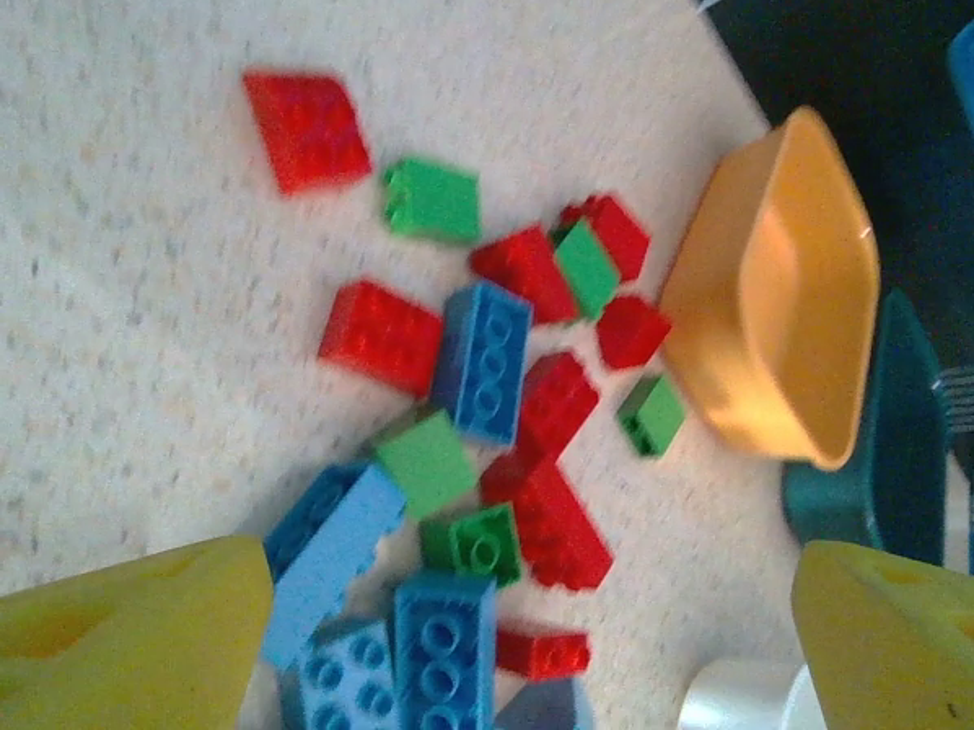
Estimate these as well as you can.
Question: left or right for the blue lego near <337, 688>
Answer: Going by the photo, left.

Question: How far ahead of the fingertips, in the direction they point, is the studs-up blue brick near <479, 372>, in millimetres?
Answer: 160 millimetres along the approach axis.

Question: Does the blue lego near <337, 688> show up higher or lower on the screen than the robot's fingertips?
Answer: The blue lego near <337, 688> is lower in the camera image.

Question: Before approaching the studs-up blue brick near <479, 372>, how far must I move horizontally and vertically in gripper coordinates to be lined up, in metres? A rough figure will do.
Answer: Move 0.02 metres left and 0.06 metres down.

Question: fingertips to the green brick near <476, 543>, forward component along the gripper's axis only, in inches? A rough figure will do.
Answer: Around 5 inches forward.

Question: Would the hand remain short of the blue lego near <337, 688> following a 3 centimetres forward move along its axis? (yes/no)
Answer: yes

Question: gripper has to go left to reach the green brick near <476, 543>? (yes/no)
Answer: yes

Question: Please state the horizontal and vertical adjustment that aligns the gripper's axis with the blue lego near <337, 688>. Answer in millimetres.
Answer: It's 60 millimetres left and 114 millimetres down.

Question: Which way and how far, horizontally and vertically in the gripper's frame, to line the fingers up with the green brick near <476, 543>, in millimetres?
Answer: You'd move 21 millimetres left and 109 millimetres down.

